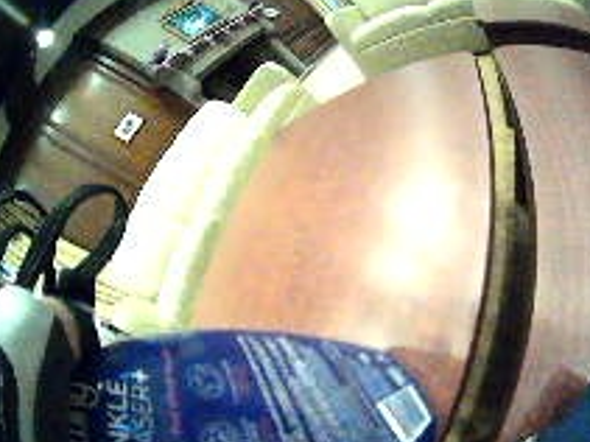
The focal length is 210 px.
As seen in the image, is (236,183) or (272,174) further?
(236,183)

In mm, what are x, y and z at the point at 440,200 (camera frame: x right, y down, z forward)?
(139, -25, 179)

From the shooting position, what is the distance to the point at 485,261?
0.397 ft

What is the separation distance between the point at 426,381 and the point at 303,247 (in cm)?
22.6

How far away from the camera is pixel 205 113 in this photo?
4.095ft

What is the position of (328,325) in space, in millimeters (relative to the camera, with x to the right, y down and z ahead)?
(35, 108, 200)

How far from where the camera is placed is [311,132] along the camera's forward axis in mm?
502

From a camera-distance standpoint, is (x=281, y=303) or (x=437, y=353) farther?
(x=281, y=303)

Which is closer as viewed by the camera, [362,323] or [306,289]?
[362,323]

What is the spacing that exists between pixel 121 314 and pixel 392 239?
44.24 inches

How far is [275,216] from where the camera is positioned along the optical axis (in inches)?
16.48

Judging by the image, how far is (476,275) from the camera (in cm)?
12.1

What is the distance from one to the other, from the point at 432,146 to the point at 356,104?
247 mm

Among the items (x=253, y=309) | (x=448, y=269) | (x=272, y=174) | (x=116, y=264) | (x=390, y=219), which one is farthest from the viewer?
(x=116, y=264)

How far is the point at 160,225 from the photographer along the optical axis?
3.795ft

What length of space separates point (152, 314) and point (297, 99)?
137.2 centimetres

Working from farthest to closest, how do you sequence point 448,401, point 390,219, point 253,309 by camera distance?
point 253,309, point 390,219, point 448,401

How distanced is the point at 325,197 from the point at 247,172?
83.7 cm

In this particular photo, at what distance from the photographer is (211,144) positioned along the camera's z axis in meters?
1.267

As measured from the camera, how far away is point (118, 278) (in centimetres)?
102.3

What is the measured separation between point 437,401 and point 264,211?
1.454 feet

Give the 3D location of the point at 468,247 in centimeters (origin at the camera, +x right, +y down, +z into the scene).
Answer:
(13.9, 1.6, 13.7)

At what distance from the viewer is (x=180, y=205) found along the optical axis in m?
1.203
